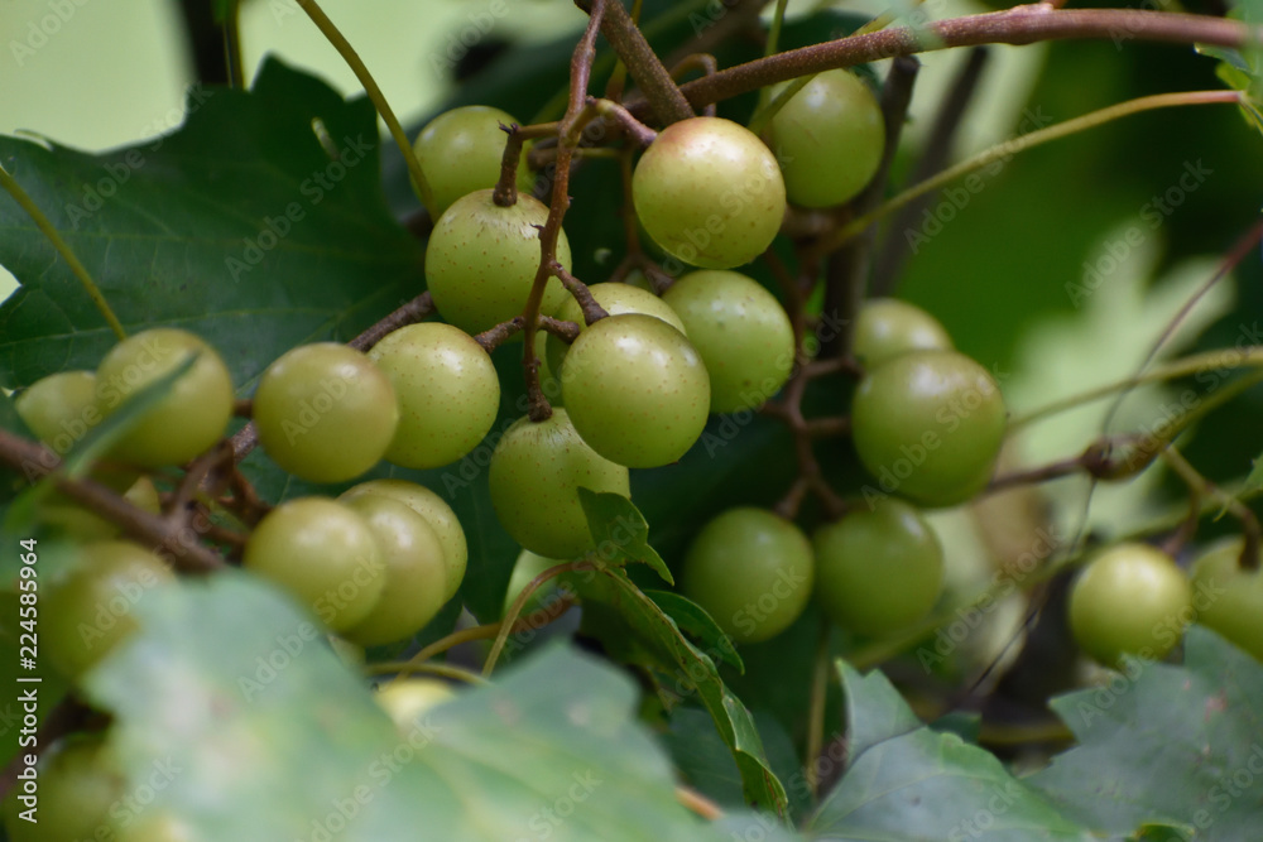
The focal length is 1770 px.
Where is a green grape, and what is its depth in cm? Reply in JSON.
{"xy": [635, 389], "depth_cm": 23.7}
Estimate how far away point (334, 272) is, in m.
0.298
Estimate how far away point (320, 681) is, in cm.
19.1
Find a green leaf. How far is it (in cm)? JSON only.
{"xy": [690, 677], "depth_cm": 25.3}
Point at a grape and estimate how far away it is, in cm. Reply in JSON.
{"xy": [928, 426], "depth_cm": 29.4}
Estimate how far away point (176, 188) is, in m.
0.290
